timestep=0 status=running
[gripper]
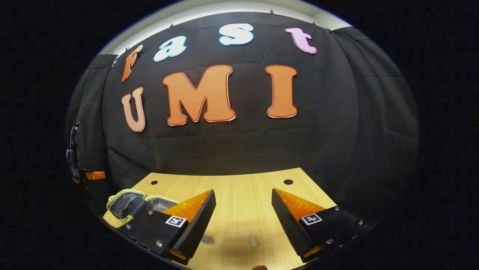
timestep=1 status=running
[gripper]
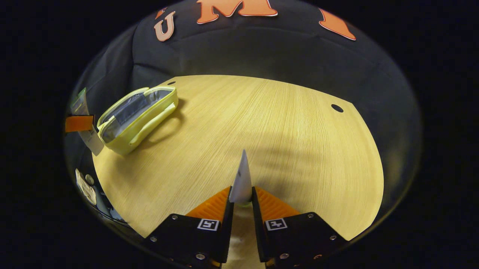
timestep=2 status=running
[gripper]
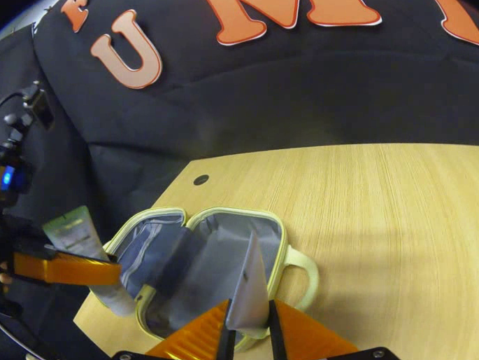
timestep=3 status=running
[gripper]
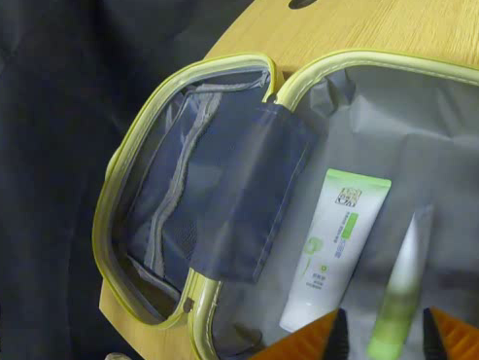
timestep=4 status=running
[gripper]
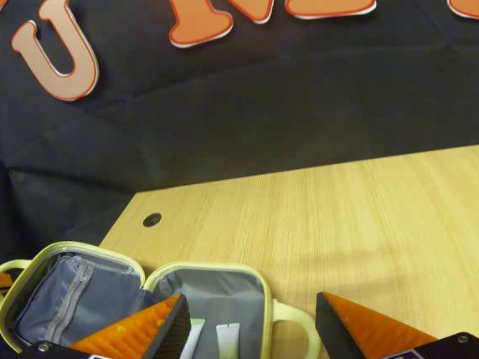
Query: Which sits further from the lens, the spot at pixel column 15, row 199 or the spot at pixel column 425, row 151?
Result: spot at pixel column 15, row 199
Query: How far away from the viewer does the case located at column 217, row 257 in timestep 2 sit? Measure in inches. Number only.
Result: 16.2
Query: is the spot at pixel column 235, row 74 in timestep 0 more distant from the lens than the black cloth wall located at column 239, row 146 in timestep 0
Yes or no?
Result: No.
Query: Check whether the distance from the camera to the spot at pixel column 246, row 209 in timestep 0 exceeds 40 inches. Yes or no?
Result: No.
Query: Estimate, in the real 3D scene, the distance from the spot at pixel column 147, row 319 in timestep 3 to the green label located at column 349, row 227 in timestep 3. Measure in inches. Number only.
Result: 8.2
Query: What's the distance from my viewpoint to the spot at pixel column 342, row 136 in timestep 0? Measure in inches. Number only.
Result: 23.0
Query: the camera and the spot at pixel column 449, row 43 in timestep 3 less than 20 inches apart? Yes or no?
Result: Yes.
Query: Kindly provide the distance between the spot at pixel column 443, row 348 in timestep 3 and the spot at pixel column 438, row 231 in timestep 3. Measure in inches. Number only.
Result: 5.1
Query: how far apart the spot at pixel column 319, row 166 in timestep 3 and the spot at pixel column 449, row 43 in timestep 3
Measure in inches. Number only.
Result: 8.1
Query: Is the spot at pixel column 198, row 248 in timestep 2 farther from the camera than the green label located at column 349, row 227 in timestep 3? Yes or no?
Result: Yes.
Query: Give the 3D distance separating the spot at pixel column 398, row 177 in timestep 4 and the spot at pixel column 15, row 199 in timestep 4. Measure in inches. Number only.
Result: 45.0
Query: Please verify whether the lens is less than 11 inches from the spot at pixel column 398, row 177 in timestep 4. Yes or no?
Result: No.
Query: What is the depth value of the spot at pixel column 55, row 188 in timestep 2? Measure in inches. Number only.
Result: 27.1
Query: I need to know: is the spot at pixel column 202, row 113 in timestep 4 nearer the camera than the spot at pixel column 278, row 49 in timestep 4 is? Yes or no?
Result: No.
